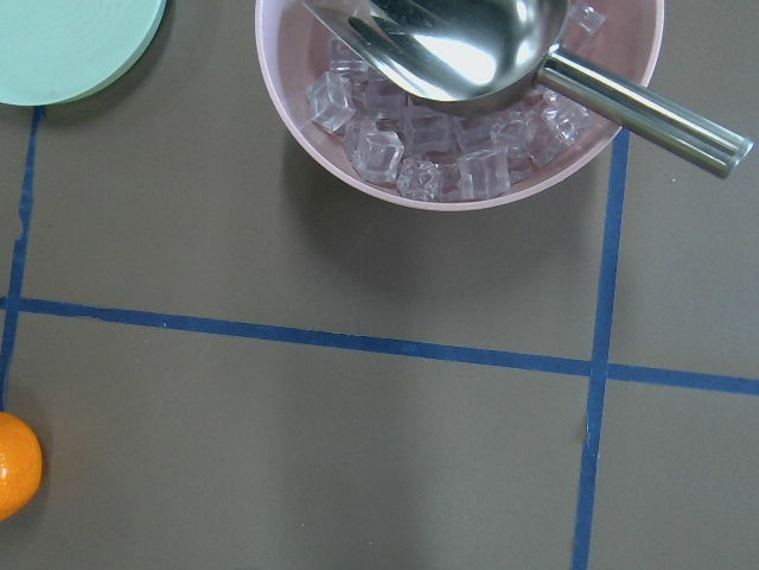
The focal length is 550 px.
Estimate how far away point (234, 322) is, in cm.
37.3
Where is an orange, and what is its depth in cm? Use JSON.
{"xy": [19, 445], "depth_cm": 35.5}
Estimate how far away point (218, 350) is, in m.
0.373
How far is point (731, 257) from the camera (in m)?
0.346
